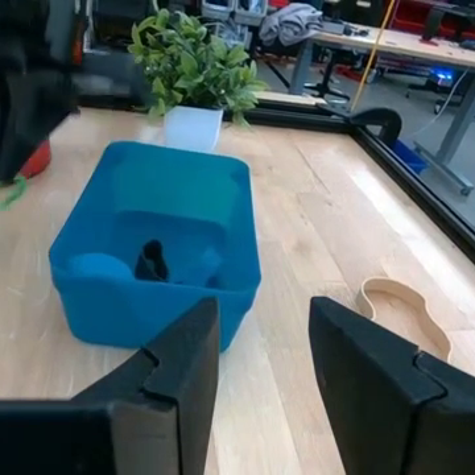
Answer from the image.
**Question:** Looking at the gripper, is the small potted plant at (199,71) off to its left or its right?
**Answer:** Left, as far as I can tell.

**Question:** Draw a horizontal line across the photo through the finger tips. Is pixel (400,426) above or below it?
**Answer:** Pixel (400,426) appears below the finger tips in the photo.

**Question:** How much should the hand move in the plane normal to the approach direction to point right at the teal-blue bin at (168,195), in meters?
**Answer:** Go 0.062m left and 0.047m down.

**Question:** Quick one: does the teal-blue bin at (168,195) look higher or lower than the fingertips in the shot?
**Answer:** In the shot, the teal-blue bin at (168,195) appears higher than the fingertips.

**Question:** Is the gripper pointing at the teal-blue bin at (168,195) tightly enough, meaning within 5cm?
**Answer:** no

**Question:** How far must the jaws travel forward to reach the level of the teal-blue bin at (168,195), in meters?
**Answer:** It's 0.301m.

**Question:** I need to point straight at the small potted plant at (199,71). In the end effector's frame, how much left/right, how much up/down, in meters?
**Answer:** Shift 0.034m left and 0.065m up.

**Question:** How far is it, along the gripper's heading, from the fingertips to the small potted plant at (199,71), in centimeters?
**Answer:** About 38.6cm.

